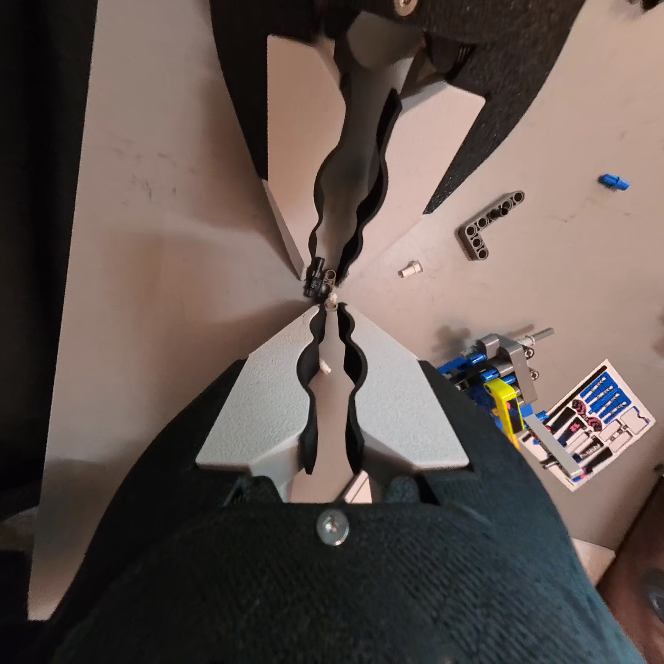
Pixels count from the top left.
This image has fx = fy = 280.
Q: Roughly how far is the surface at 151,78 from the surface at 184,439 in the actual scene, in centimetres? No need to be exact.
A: 17 centimetres.
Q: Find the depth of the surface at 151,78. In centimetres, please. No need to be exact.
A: 14 centimetres.
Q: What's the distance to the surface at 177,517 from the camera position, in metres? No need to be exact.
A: 0.05 metres.
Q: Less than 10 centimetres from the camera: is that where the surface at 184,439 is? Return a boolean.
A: True
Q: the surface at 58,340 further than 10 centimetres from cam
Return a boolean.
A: True
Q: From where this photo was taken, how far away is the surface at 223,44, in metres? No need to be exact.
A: 0.08 metres.
